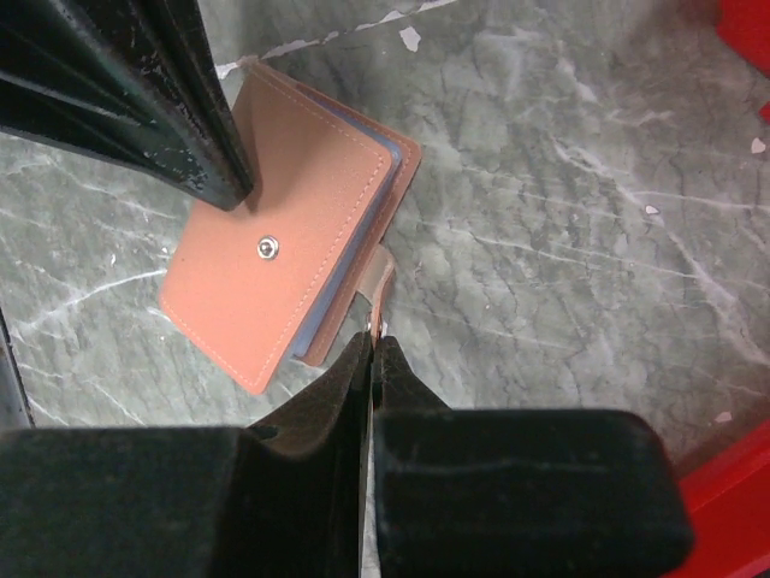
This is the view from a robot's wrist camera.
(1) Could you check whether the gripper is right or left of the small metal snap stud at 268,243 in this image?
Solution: right
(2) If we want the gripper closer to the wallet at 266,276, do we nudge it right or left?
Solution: left
